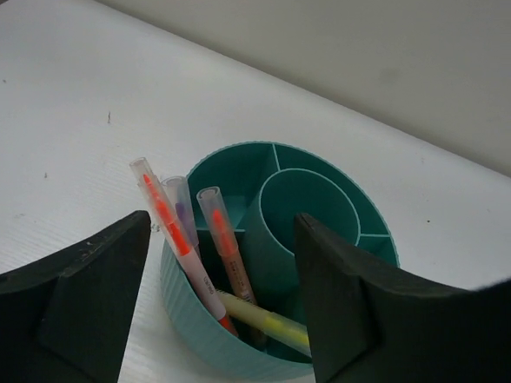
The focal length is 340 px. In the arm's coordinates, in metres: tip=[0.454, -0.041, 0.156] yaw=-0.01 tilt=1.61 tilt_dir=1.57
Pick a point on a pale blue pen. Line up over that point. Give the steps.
Pale blue pen: at (176, 188)
Spot straight below the gripper: (200, 257)
Offset right in the picture: about -0.018 m
Offset up in the picture: about 0.024 m
Picture right, in the arm's axes = (cos(yaw), sin(yaw)) = (cos(-0.01), sin(-0.01)) = (1.000, -0.010)
Picture up, in the arm's axes = (-sin(yaw), cos(yaw)) = (0.010, 1.000)
Move = offset right * picture right + offset up * picture up = -0.018 * (1.000, -0.010) + 0.024 * (0.010, 1.000) = (-0.018, 0.024) m
Target = tip + move = (0.454, -0.041) + (-0.018, 0.024) = (0.436, -0.017) m
Distance to move = sqrt((-0.018)^2 + 0.024^2) = 0.030 m
Lined up before the move (within 0.02 m)? 0.030 >= 0.02, so no
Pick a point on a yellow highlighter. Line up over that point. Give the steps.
Yellow highlighter: at (281, 328)
Spot straight below the gripper: (200, 257)
Offset right in the picture: about 0.047 m
Offset up in the picture: about -0.028 m
Picture right, in the arm's axes = (cos(yaw), sin(yaw)) = (cos(-0.01), sin(-0.01)) = (1.000, -0.010)
Picture up, in the arm's axes = (-sin(yaw), cos(yaw)) = (0.010, 1.000)
Move = offset right * picture right + offset up * picture up = 0.047 * (1.000, -0.010) + (-0.028) * (0.010, 1.000) = (0.047, -0.028) m
Target = tip + move = (0.454, -0.041) + (0.047, -0.028) = (0.501, -0.069) m
Distance to move = sqrt(0.047^2 + (-0.028)^2) = 0.055 m
Lined up before the move (within 0.02 m)? 0.055 >= 0.02, so no
